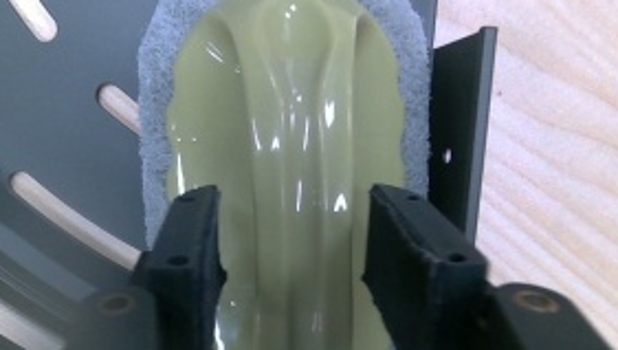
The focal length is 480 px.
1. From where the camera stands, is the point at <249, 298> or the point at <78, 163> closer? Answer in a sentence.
The closer one is the point at <249, 298>.
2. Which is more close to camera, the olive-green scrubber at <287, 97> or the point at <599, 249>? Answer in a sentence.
The olive-green scrubber at <287, 97> is closer.
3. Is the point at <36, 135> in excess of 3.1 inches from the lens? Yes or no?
Yes.
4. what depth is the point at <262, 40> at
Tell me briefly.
Looks like 3.6 inches.
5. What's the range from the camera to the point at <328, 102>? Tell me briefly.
3.7 inches.
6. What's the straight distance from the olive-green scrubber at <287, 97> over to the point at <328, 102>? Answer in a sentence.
My estimate is 0.3 inches.
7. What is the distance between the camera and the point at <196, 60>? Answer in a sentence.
Its depth is about 4.0 inches.
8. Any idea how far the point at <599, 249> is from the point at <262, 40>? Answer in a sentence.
The distance is about 5.7 inches.
